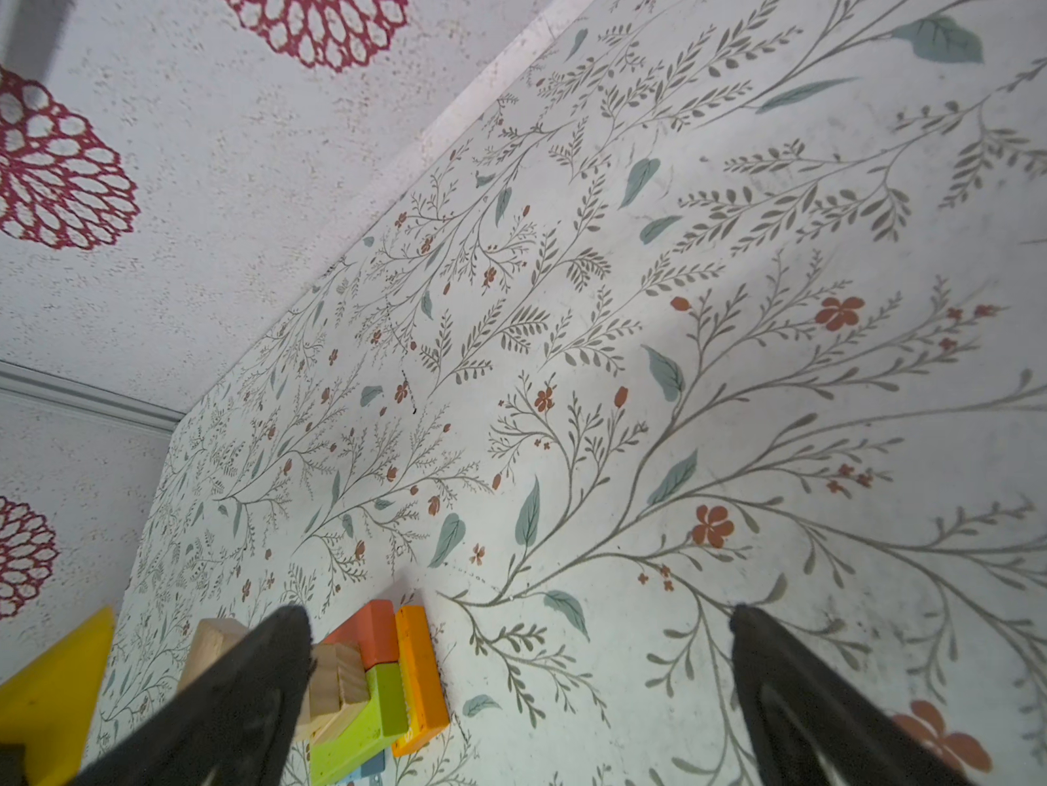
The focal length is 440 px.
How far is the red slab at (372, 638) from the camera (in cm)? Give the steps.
Physical span ≈ 3.3 cm
Edge pixels: (352, 615), (392, 662)
Span in the image = sqrt((392 - 352)^2 + (662 - 615)^2) = 62 px
Distance = focal length * physical span / span in the image = 440 * 3.3 / 62 = 23.4 cm
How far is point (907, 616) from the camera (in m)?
0.130
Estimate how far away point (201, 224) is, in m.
0.520
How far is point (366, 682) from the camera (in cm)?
22.0
